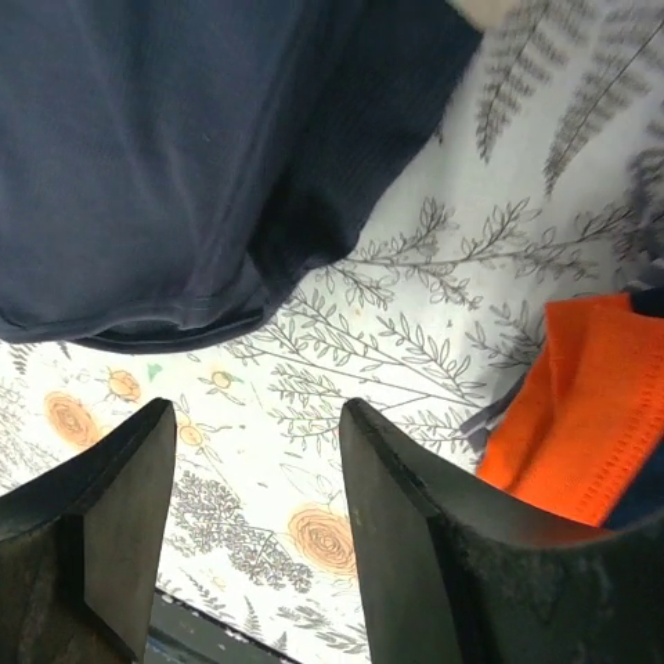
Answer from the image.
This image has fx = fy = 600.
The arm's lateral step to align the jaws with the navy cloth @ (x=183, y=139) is two centimetres to the left.
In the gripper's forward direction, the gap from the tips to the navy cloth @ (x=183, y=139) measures eight centimetres.
